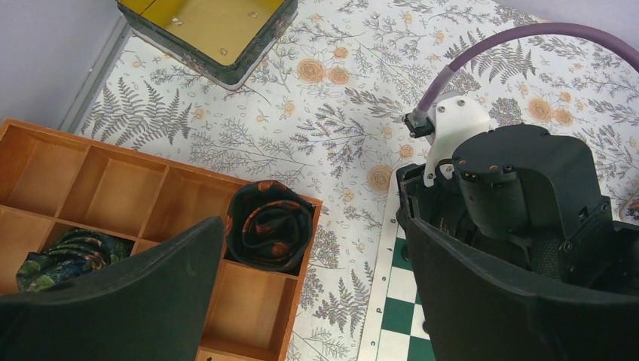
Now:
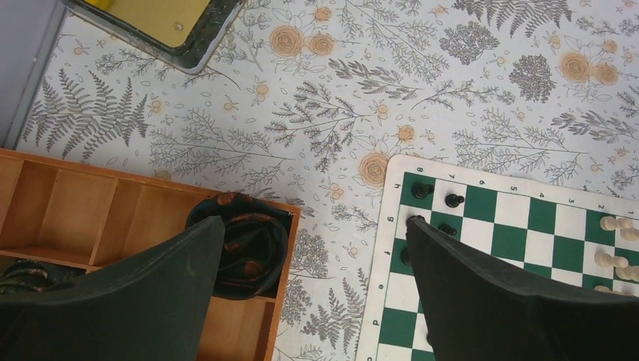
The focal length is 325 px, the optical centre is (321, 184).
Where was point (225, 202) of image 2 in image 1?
[264, 188]
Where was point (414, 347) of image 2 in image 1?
[411, 334]
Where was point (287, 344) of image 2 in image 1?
[300, 326]
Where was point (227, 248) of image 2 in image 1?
[259, 230]
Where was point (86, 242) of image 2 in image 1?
[127, 224]
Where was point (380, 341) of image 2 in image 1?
[382, 327]
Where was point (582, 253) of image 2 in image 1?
hidden
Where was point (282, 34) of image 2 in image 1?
[307, 65]
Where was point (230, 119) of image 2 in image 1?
[261, 129]
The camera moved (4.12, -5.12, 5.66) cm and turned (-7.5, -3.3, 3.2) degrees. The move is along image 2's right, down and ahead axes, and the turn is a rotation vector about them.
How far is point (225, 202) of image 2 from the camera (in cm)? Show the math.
Match in image 1: (264, 188)
Lens distortion: small
Without the rotation = (264, 188) rotated by (7.5, 3.3, -3.2) degrees = (282, 148)
Parallax in x = 282 - 225 = 57 px
Pixels from centre = 282 - 321 = -39 px
Depth = (focal length × move right - pixels from centre × move ahead) / parallax = (325 × 4.12 - (-39) × 5.66) / 57 = (1339 - (-220.74)) / 57 = 1559.74 / 57 = 27.4 cm
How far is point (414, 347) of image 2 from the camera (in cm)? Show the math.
Match in image 1: (411, 334)
Lens distortion: small
Without the rotation = (411, 334) rotated by (7.5, 3.3, -3.2) degrees = (433, 282)
Parallax in y = 282 - 347 = -65 px
Pixels from centre = 282 - 184 = 98 px
Depth = (focal length × move down - pixels from centre × move ahead) / parallax = (325 × (-5.12) - 98 × 5.66) / (-65) = (-1664 - 554.68) / (-65) = -2218.68 / (-65) = 34.1 cm
